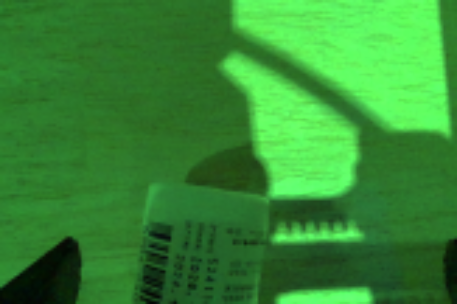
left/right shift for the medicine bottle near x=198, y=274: Left: 0.5 inches
